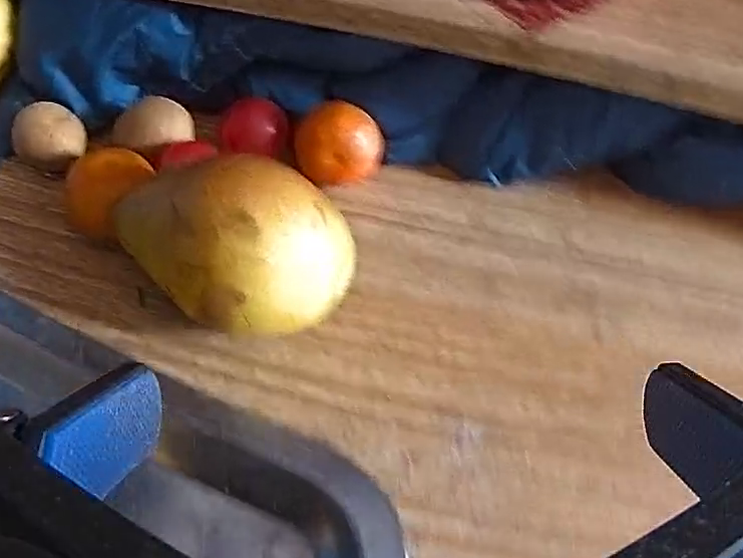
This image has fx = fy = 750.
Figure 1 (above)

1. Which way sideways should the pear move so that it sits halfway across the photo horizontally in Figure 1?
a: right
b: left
a
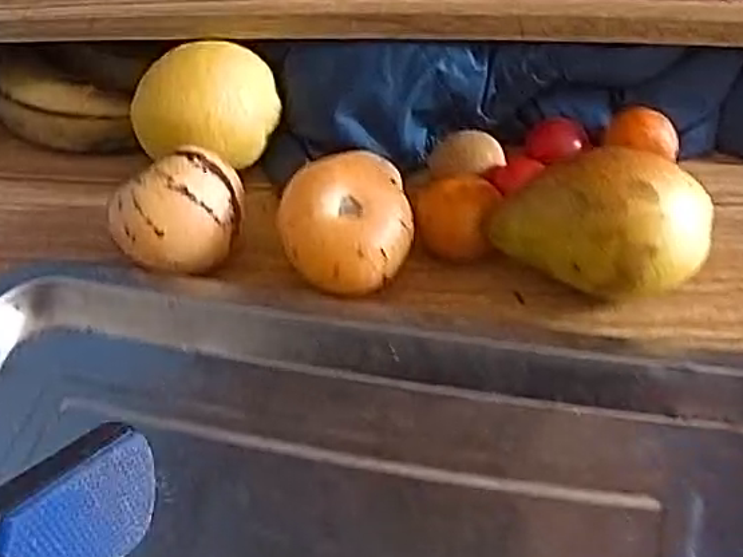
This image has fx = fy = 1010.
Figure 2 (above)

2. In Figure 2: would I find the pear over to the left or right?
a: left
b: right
b
